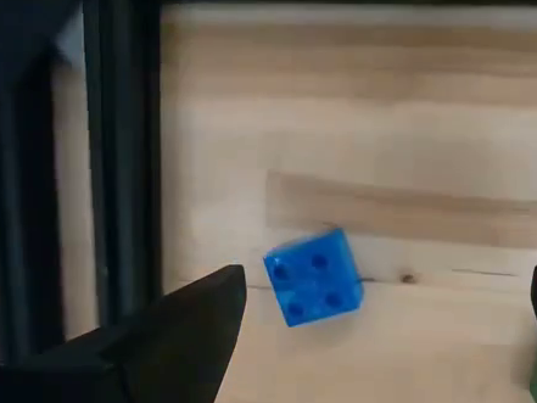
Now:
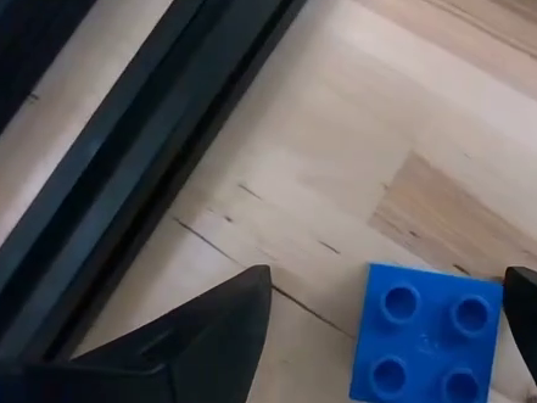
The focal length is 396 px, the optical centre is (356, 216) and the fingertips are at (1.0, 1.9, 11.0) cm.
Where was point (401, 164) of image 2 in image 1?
[265, 182]
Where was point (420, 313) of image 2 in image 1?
[294, 273]
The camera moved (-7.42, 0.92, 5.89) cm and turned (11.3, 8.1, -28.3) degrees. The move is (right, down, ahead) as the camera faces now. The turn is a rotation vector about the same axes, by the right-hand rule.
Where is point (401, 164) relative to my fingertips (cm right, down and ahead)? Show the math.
Match in image 1: (265, 182)
Lens distortion: small
Without the rotation = (265, 182) rotated by (-11.3, -8.1, 28.3) degrees = (216, 203)
Shift in x = 216 − 401 = -185 px
Pixels from centre = 216 − 356 = -140 px
Depth = (focal length × move right − pixels from centre × move ahead) / shift = (396 × (-7.42) − (-140) × 5.89) / (-185) = (-2938.32 − (-824.6)) / (-185) = -2113.72 / (-185) = 11.4 cm
Right of the camera = (x − centre x) × depth / focal length = (401 − 356) × 11.4 / 396 = 1.3 cm
Down from the camera = (y − centre y) × depth / focal length = (164 − 216) × 11.4 / 396 = -1.5 cm
Offset = (right, down, depth) − fingertips = (1.3, -1.5, 11.4) − (1.0, 1.9, 11.0) = (0.3, -3.4, 0.4) cm
Between the fingers? no
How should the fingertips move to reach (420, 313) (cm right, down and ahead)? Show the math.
Match in image 1: (294, 273)
Lens distortion: small
Without the rotation = (294, 273) rotated by (-11.3, -8.1, 28.3) degrees = (192, 302)
Shift in x = 192 − 420 = -228 px
Pixels from centre = 192 − 356 = -164 px
Depth = (focal length × move right − pixels from centre × move ahead) / shift = (396 × (-7.42) − (-164) × 5.89) / (-228) = (-2938.32 − (-965.96)) / (-228) = -1972.36 / (-228) = 8.7 cm
Right of the camera = (x − centre x) × depth / focal length = (420 − 356) × 8.7 / 396 = 1.4 cm
Down from the camera = (y − centre y) × depth / focal length = (313 − 216) × 8.7 / 396 = 2.1 cm
Offset = (right, down, depth) − fingertips = (1.4, 2.1, 8.7) − (1.0, 1.9, 11.0) = (0.4, 0.2, -2.3) cm
Between the fingers? yes
